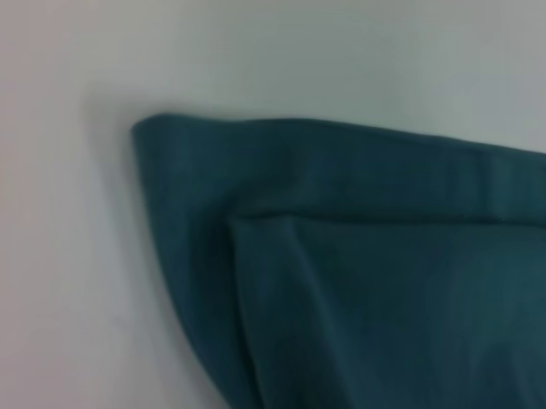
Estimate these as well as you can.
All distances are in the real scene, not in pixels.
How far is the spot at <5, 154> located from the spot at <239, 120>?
roughly 8.5 centimeters
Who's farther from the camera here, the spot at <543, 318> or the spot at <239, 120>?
the spot at <543, 318>
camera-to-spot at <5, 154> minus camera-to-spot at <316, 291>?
roughly -3.8 centimeters
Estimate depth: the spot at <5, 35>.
roughly 19.3 centimeters
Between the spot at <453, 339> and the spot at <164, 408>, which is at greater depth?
the spot at <453, 339>
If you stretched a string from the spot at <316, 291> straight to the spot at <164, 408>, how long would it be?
roughly 6.6 centimeters
